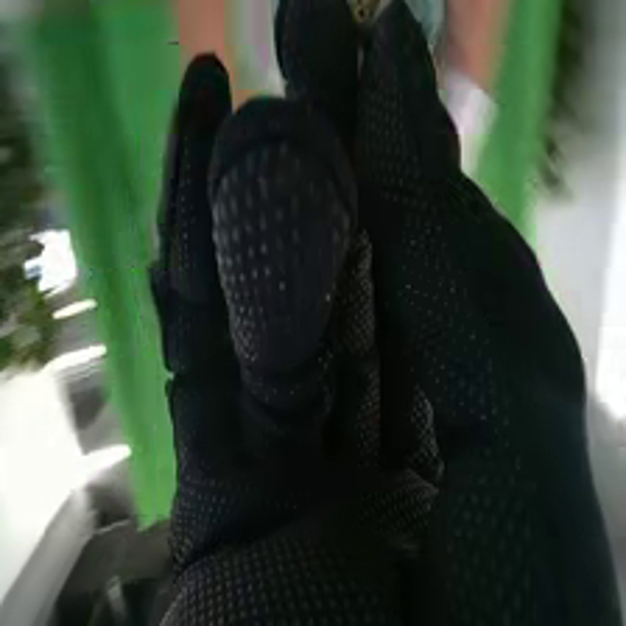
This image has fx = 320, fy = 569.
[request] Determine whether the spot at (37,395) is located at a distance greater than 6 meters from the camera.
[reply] no
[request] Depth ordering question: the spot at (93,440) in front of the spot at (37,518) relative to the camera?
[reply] no
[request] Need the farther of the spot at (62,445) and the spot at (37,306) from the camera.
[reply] the spot at (62,445)
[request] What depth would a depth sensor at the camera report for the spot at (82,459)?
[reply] roughly 2.9 meters
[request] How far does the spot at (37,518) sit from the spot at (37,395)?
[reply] roughly 0.5 meters
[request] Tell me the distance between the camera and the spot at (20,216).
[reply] roughly 2.0 meters
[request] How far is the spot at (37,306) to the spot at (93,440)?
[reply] roughly 1.0 meters
